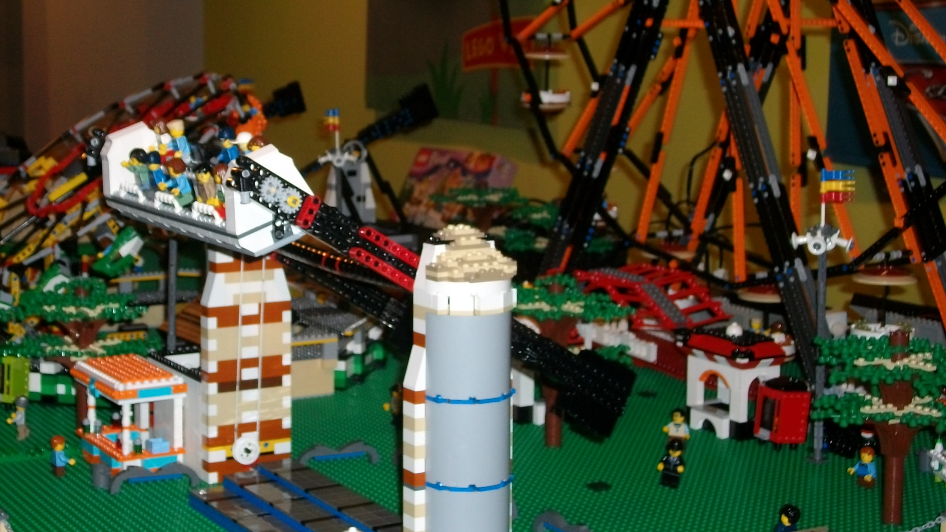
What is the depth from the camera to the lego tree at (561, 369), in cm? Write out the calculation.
Edges: (573, 279), (573, 425)
Physical size parallel to the image plane ≈ 14.0 cm
Apparent size = 425 - 279 = 146 px
Focal length ≈ 1740 px
Depth = focal length · physical size / apparent size = 1740 · 14.0 / 146 = 166.8 cm
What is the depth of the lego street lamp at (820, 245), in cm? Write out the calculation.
Edges: (824, 169), (814, 462)
Physical size parallel to the image plane ≈ 26.9 cm
Apparent size = √((824 - 814)² + (462 - 169)²) = 293 px
Depth = focal length · physical size / apparent size = 1740 · 26.9 / 293 = 159.7 cm
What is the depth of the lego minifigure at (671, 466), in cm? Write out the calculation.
Edges: (681, 439), (663, 485)
Physical size parallel to the image plane ≈ 4.3 cm
Apparent size = √((681 - 663)² + (485 - 439)²) = 49 px
Depth = focal length · physical size / apparent size = 1740 · 4.3 / 49 = 152.7 cm
